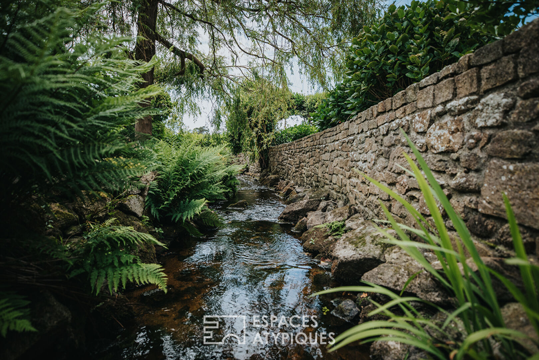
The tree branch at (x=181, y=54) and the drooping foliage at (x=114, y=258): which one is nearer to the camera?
The drooping foliage.

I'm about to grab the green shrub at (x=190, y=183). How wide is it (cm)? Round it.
107 cm.

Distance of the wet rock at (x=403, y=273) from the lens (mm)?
1644 mm.

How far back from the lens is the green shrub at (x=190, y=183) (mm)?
3089 mm.

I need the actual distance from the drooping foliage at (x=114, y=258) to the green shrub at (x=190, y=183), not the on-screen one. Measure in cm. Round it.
173 cm.

